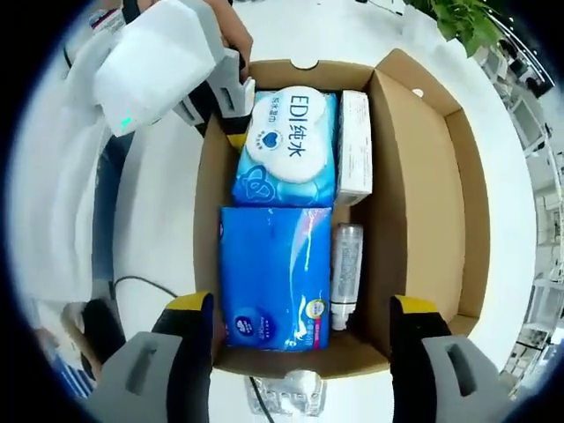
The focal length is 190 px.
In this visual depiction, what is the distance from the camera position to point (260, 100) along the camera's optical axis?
0.168 m

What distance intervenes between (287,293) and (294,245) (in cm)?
4.1

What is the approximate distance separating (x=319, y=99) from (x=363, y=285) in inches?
7.92

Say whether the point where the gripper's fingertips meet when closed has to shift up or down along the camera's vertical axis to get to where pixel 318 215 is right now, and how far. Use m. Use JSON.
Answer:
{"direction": "up", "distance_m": 0.054}

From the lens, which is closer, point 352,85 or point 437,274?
point 437,274

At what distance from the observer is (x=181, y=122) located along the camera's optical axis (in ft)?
0.767

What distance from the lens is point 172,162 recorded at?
22.4cm

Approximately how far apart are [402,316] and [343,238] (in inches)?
4.22

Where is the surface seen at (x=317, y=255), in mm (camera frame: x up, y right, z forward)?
(-34, 20, 149)

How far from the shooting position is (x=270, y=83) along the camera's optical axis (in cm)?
17.0

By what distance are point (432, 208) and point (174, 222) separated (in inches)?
11.69

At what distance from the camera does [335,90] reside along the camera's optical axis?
17.5 centimetres

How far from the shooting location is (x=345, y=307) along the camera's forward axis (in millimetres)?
165

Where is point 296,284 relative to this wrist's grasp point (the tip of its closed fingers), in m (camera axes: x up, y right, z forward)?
(-0.002, -0.009, 0.015)

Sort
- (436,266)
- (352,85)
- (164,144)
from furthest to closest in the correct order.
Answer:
(164,144) → (352,85) → (436,266)

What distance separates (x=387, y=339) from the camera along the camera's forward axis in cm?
11.9

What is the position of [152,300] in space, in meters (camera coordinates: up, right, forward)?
(-0.130, -0.212, 0.197)

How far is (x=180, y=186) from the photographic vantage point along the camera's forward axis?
219 mm

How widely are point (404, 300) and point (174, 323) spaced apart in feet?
0.411

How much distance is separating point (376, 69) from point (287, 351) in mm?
293

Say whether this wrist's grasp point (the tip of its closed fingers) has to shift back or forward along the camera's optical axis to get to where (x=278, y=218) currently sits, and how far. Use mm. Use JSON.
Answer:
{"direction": "forward", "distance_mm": 25}

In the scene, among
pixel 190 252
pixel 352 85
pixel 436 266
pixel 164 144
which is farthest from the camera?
pixel 164 144

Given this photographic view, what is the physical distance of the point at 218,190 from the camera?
0.160 metres

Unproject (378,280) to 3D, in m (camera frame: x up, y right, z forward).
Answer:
(-0.062, 0.078, 0.151)

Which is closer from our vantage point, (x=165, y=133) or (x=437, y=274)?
(x=437, y=274)

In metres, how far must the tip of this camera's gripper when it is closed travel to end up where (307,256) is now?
0.029
